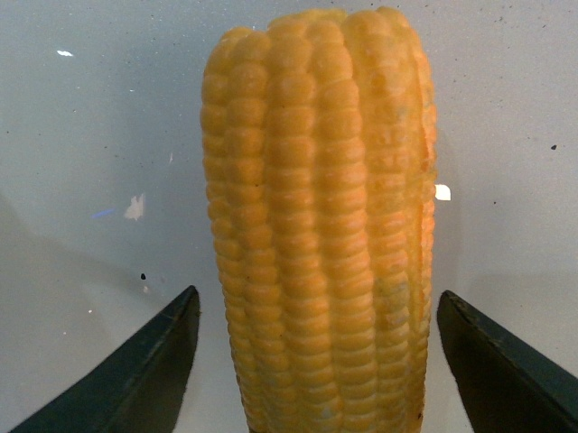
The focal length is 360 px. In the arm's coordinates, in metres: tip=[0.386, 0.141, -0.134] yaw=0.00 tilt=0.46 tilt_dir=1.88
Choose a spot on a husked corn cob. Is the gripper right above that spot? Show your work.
Husked corn cob: at (321, 225)
Where the gripper would land: (317, 301)
Error right in the image ≈ 0.002 m
Error up in the image ≈ 0.025 m
Image right, in the arm's axes = (cos(yaw), sin(yaw)) = (cos(0.00), sin(0.00)) = (1.000, 0.000)
Image up, in the arm's axes = (-sin(yaw), cos(yaw)) = (0.000, 1.000)
Move = error right × image right + error up × image up = 0.002 × (1.000, 0.000) + 0.025 × (0.000, 1.000) = (0.002, 0.025) m
Target = tip + move = (0.386, 0.141) + (0.002, 0.025) = (0.388, 0.166) m
Length of the move = √(0.002² + 0.025²) = 0.025 m
Lined up (within 0.02 m)? 0.025 ≥ 0.02, so no
